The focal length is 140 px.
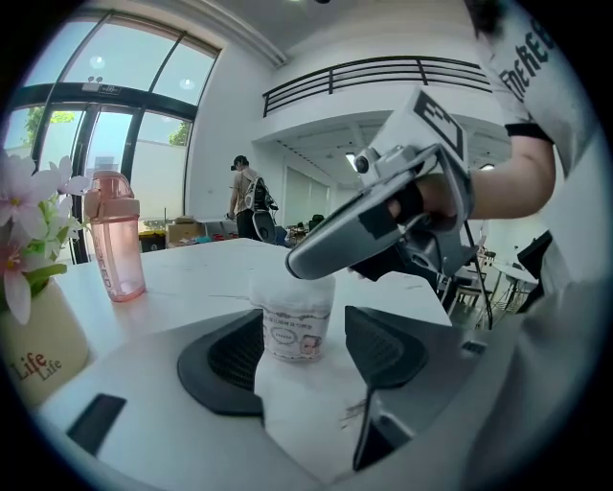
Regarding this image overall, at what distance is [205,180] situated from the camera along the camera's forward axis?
201.8cm

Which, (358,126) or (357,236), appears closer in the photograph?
(357,236)

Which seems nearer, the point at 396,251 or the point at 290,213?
the point at 396,251

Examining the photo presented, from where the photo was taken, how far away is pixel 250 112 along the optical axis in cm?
230.8

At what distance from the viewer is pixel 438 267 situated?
0.11 m

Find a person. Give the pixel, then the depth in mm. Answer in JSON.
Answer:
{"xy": [248, 197], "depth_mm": 1586}

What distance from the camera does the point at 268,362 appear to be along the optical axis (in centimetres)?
11.7

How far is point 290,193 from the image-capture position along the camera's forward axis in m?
4.07

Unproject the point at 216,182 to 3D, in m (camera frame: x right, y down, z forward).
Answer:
(-1.511, -1.018, 2.188)

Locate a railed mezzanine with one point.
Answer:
(383,72)

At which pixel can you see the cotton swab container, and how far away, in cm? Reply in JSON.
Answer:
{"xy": [297, 322], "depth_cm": 10.7}

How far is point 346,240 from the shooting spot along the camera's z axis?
0.350 feet

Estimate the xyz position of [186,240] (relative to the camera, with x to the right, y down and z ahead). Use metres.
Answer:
(-1.508, -0.014, 1.553)

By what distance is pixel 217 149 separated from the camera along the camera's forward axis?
2.04 m

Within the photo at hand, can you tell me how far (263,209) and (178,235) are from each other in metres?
1.20

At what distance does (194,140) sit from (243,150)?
38.18 inches

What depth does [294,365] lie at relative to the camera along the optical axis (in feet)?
0.38

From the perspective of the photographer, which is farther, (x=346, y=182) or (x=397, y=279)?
(x=346, y=182)

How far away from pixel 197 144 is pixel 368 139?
10.573 ft
